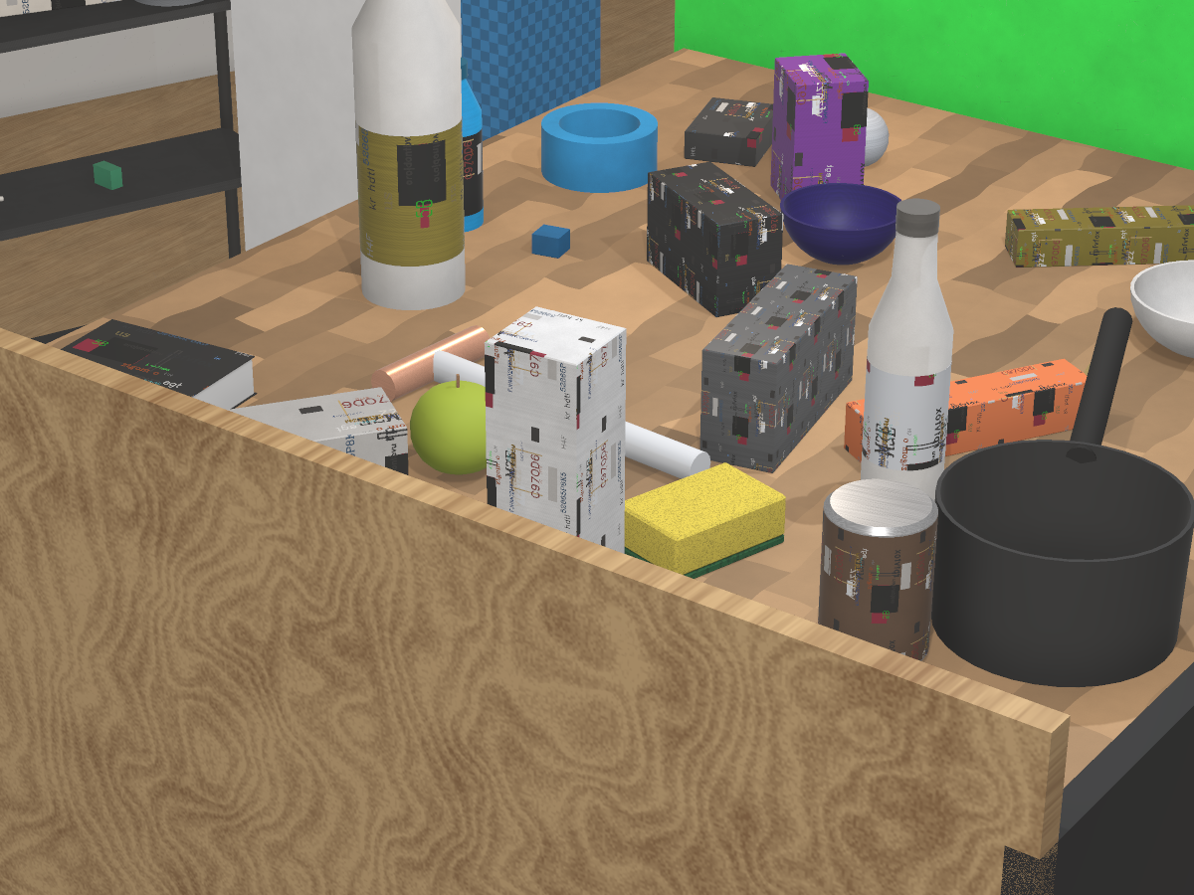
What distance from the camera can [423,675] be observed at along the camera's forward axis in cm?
162.7

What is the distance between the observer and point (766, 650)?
4.772 ft

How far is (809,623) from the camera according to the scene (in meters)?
1.453

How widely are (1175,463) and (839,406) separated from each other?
0.862ft

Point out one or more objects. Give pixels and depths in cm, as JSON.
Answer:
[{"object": "can", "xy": [879, 564], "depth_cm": 175.6}, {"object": "block", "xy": [550, 241], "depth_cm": 239.9}]

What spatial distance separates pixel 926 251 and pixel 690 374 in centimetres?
33.9

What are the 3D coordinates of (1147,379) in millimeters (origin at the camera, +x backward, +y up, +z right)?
(-2193, 54, 439)

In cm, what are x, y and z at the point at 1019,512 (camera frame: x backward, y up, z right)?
(-191.0, -4.5, 29.3)

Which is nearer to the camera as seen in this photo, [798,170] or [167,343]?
[167,343]

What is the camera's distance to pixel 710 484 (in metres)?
1.951

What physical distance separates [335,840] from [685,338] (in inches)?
26.20

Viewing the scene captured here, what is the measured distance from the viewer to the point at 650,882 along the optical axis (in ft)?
5.170

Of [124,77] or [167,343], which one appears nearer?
[167,343]

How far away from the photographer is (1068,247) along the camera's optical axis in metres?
2.384

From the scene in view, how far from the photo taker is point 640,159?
8.336ft

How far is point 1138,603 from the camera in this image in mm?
1766

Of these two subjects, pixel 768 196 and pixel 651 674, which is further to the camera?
pixel 768 196

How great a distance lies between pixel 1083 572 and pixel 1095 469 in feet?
0.533
